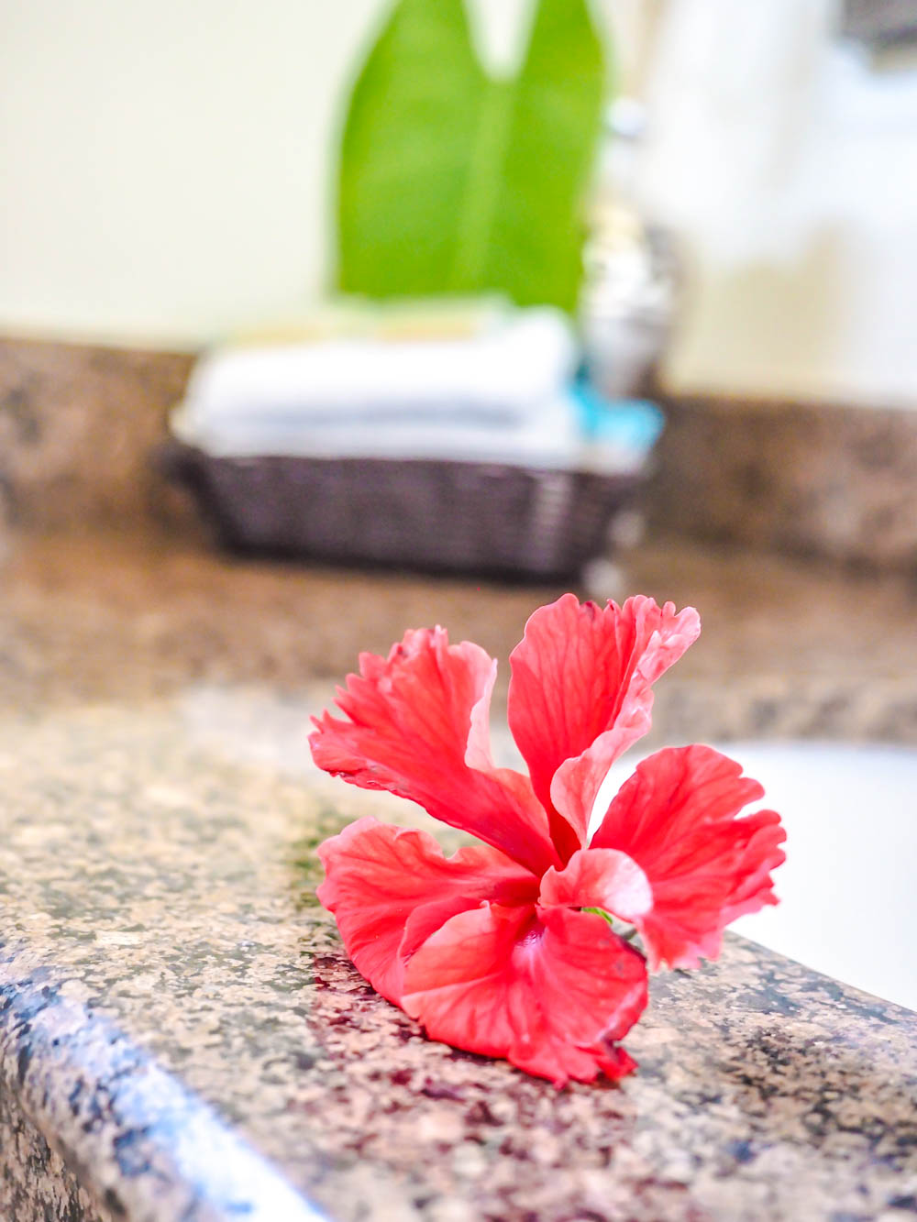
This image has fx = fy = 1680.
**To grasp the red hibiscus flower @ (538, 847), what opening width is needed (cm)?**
10.6 cm

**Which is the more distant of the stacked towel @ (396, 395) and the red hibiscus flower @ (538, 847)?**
The stacked towel

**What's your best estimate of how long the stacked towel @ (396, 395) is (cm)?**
19.1 cm

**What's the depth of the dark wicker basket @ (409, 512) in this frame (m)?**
0.832 m

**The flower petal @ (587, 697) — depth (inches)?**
15.4 in

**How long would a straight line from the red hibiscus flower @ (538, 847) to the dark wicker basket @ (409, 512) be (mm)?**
452 mm

